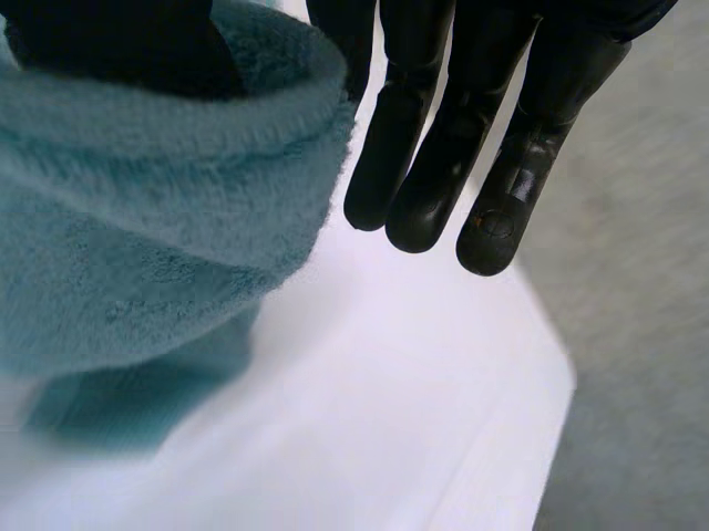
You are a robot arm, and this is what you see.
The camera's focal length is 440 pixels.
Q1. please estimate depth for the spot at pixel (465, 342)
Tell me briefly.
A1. The spot at pixel (465, 342) sits 582mm from the camera.

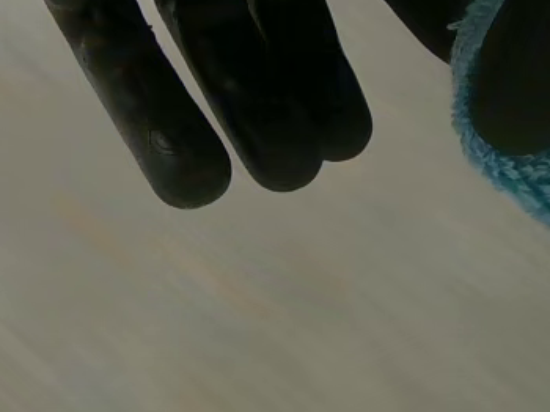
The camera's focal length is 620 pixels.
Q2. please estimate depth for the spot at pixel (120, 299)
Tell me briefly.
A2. The spot at pixel (120, 299) sits 531mm from the camera.

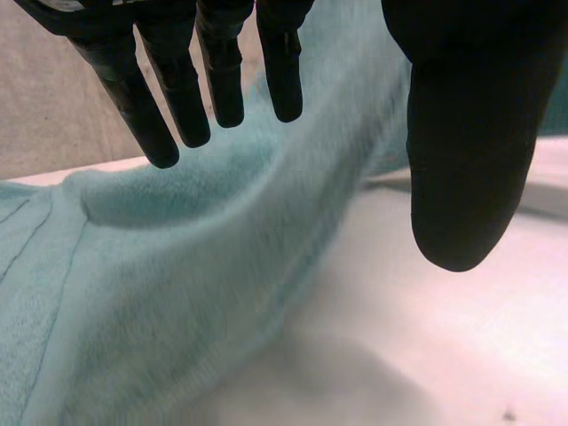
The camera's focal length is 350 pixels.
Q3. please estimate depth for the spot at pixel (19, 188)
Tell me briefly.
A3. The spot at pixel (19, 188) sits 517mm from the camera.

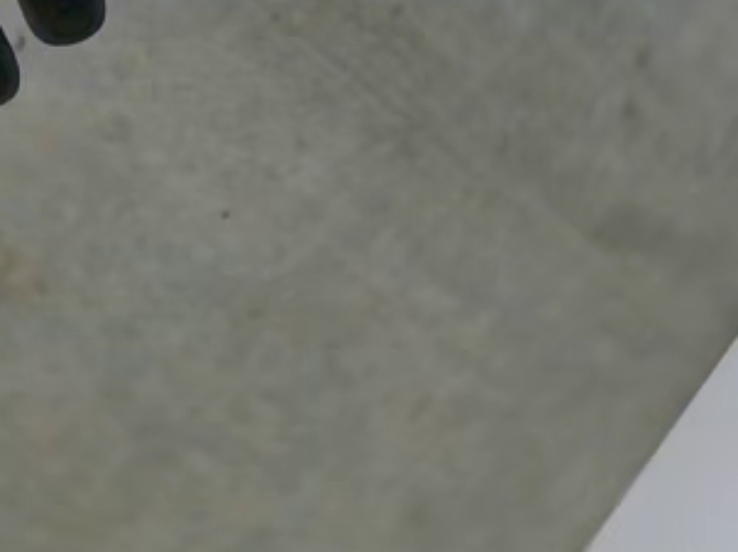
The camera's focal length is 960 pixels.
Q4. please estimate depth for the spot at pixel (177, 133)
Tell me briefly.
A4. The spot at pixel (177, 133) sits 617mm from the camera.

